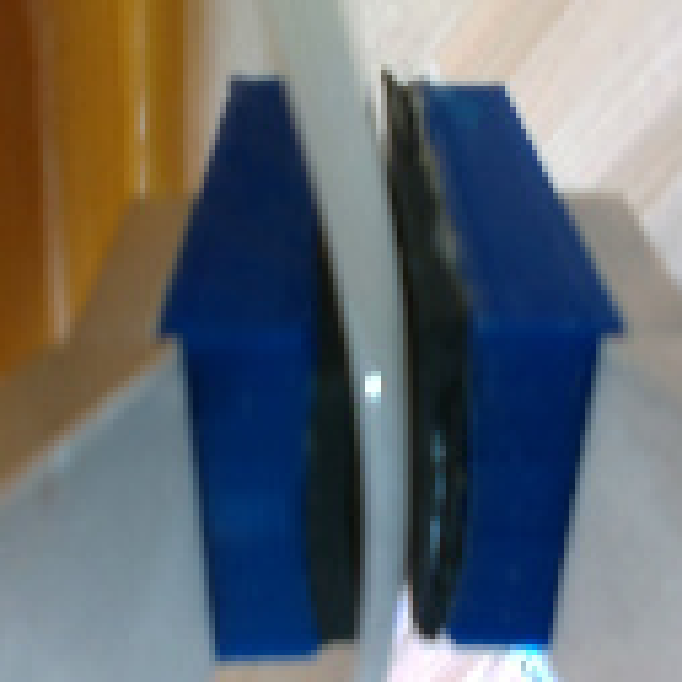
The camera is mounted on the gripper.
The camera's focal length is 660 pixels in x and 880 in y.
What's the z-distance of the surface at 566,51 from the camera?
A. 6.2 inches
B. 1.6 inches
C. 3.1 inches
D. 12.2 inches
D. 12.2 inches
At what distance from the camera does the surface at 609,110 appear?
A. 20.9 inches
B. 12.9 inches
B. 12.9 inches
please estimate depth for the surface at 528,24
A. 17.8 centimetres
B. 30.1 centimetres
B. 30.1 centimetres
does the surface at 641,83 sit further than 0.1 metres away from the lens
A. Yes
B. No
A. Yes
